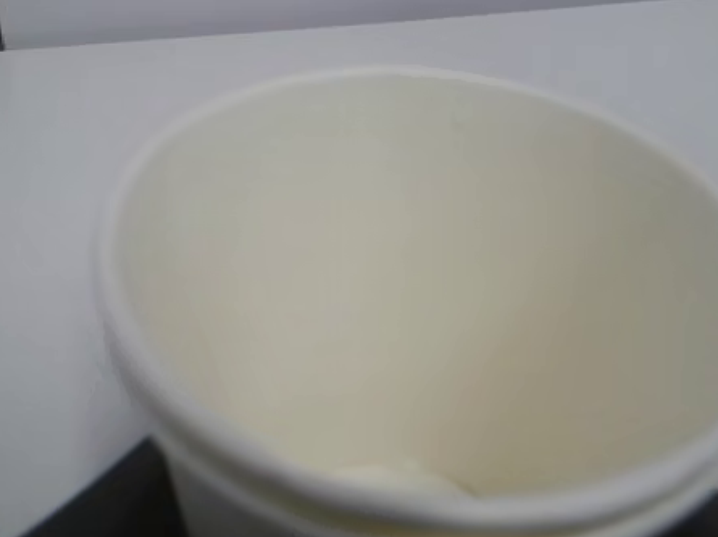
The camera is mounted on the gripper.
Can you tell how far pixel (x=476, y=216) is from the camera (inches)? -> 4.6
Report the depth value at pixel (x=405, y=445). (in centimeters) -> 14.5
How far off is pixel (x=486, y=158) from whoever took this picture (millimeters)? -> 112
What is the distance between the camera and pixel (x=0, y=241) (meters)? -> 0.213
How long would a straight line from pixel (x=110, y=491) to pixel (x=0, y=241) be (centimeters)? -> 13.7
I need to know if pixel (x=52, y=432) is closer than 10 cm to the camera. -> nope
